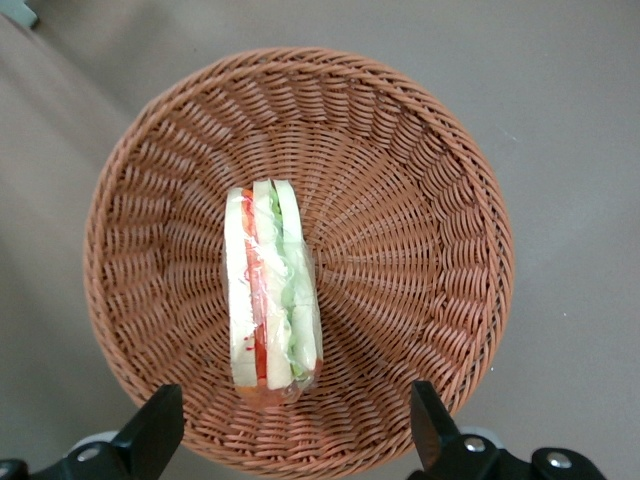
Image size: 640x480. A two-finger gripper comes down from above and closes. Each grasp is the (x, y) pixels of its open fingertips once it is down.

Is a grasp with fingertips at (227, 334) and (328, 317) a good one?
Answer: Yes

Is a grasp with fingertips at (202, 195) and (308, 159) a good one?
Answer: No

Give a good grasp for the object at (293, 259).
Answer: [[203, 327], [347, 307]]

